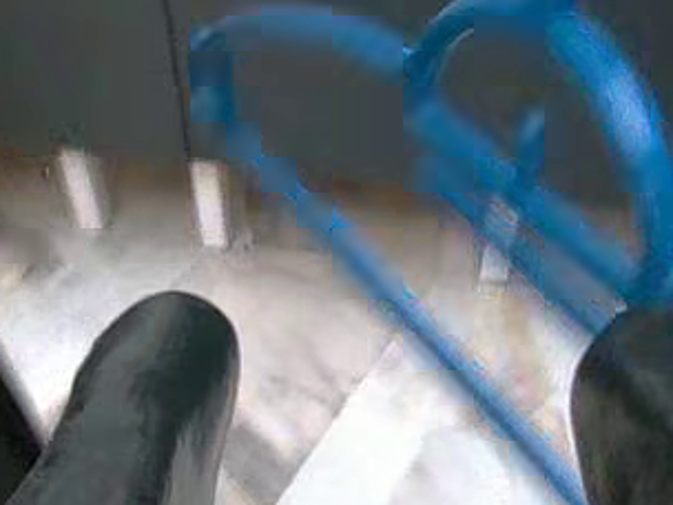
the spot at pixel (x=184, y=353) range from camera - 8.8 cm
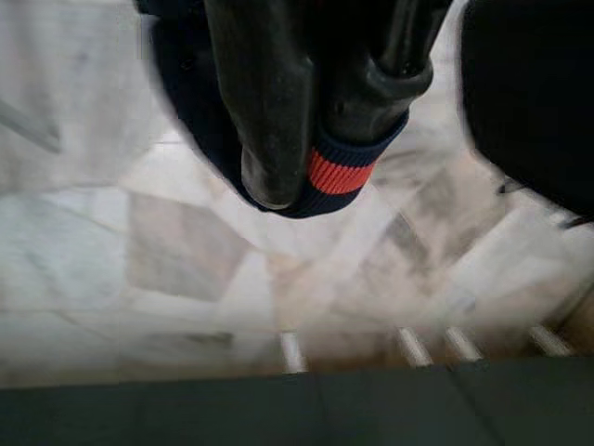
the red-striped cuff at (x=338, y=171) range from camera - 7.6 cm
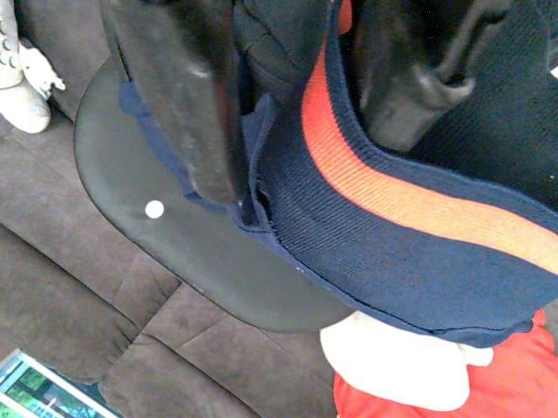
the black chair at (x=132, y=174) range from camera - 36.4 cm
